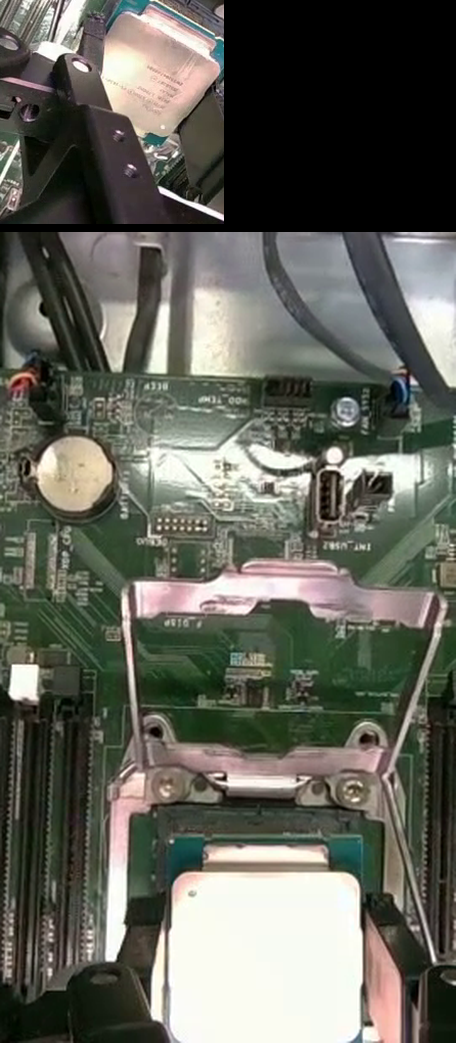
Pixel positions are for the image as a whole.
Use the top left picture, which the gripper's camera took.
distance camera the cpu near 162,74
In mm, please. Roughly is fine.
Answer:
144 mm
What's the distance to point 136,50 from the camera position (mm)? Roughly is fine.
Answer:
140 mm
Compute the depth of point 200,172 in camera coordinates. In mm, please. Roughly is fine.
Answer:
134 mm
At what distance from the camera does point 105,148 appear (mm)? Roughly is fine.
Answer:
79 mm
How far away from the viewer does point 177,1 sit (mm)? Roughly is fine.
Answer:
147 mm
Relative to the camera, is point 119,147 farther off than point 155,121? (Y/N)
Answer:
N
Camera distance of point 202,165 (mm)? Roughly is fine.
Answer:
135 mm
